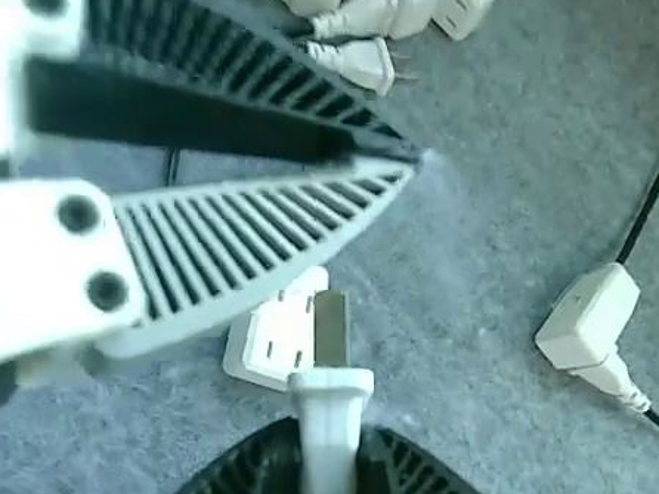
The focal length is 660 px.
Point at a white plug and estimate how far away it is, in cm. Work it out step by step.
Pixel: (368, 17)
Endpoints: (347, 2), (366, 36)
Size in the image = sqrt((366 - 347)**2 + (36 - 2)**2) = 39 px
Real size ~ 1.7 cm
Depth = focal length * real size / size in the image = 660 * 1.7 / 39 = 28.8 cm
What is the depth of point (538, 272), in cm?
31.3
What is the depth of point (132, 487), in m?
0.227
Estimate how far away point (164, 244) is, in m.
0.098
